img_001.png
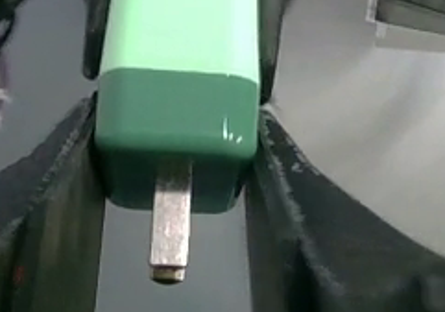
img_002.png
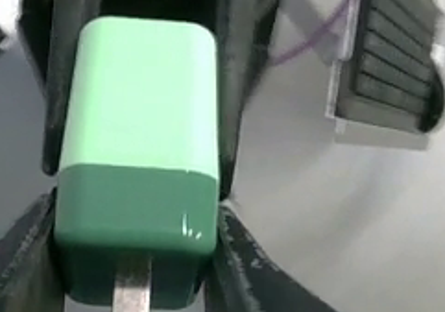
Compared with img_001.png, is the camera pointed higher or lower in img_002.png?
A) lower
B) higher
B
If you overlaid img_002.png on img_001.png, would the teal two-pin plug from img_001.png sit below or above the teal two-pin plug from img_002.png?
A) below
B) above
B
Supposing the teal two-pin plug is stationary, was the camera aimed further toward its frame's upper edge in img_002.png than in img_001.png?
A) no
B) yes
B
